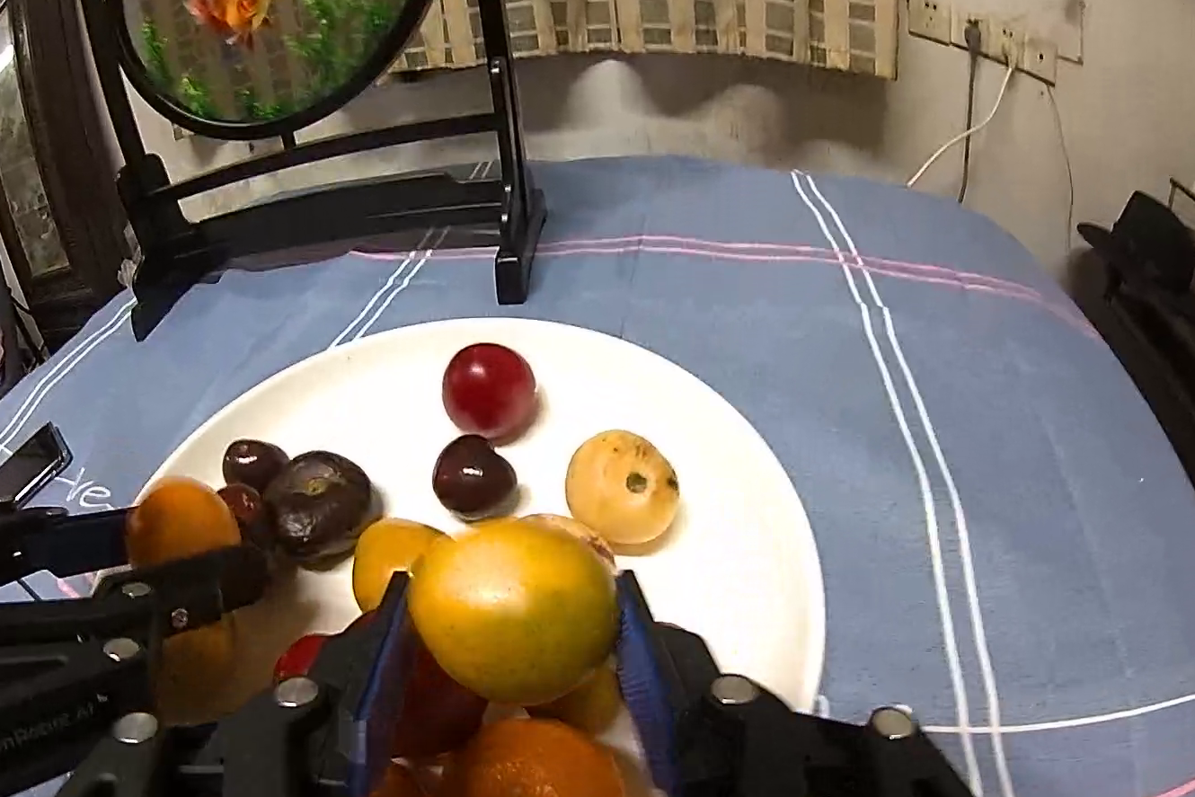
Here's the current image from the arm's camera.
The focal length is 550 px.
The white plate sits 17 centimeters from the camera.
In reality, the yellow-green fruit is 4 centimeters wide.
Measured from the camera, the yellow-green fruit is 9 centimeters away.
